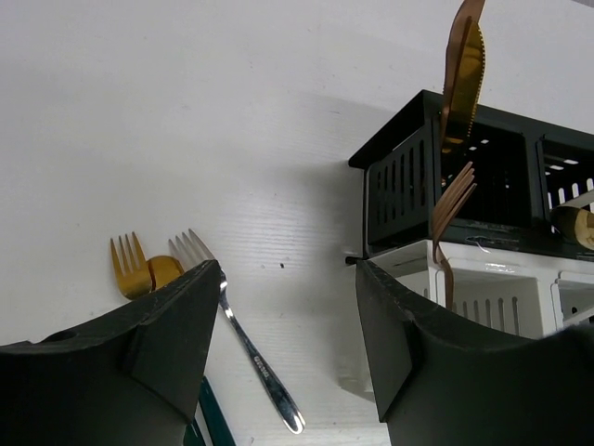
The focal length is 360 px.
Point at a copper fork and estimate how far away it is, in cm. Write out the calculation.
Pixel: (131, 267)
Endpoints: (114, 271), (147, 262)
Size in pixels = √((147 - 114)² + (271 - 262)²) = 34 px
Actual size ≈ 2.5 cm
Distance = focal length × actual size / size in pixels = 360 × 2.5 / 34 = 26.5 cm
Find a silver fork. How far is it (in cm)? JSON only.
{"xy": [190, 245], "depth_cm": 30.4}
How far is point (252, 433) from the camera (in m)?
0.287
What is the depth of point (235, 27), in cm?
36.7
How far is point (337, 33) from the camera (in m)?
0.403
